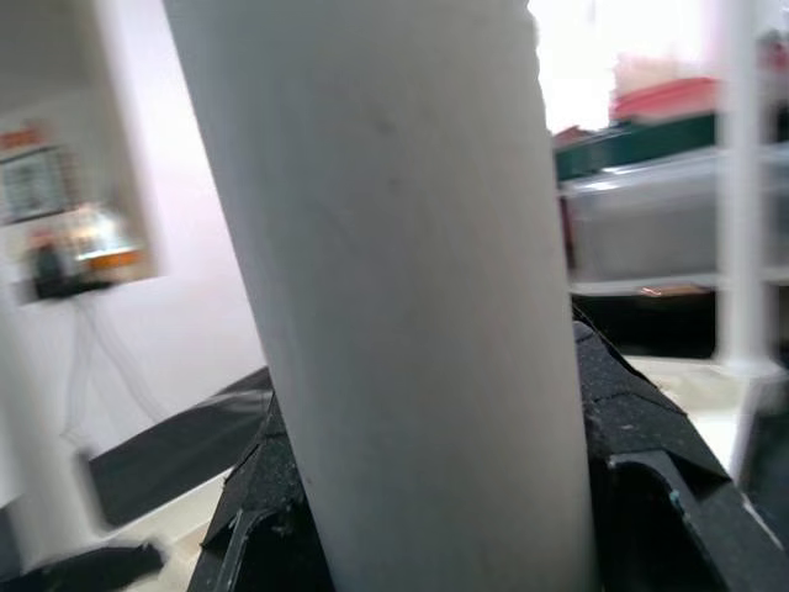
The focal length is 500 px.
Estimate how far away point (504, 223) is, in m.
0.06
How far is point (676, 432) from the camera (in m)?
0.06
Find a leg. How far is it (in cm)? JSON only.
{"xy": [395, 271], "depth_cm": 5.3}
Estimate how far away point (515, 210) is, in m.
0.06
